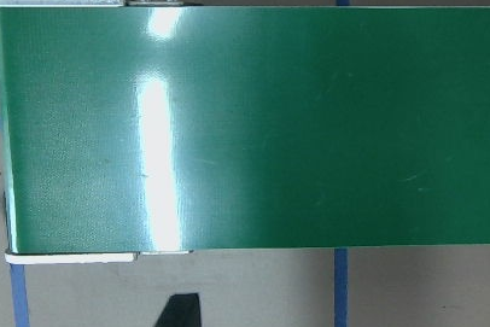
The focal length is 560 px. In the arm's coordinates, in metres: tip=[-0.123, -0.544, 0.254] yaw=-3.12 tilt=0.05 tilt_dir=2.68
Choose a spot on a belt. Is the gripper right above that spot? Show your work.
Belt: at (356, 127)
Going straight down, the gripper lands at: (329, 156)
Offset right in the picture ≈ 0.016 m
Offset up in the picture ≈ 0.018 m
Picture right, in the arm's axes = (cos(yaw), sin(yaw)) = (cos(-3.12), sin(-3.12)) = (-1.000, -0.022)
Picture up, in the arm's axes = (-sin(yaw), cos(yaw)) = (0.022, -1.000)
Move = offset right · picture right + offset up · picture up = 0.016 · (-1.000, -0.022) + 0.018 · (0.022, -1.000) = (-0.016, -0.018) m
Goal = tip + move = (-0.123, -0.544) + (-0.016, -0.018) = (-0.139, -0.562) m
Length of the move = √((-0.016)² + (-0.018)²) = 0.024 m
Lined up (within 0.02 m)? 0.024 ≥ 0.02, so no
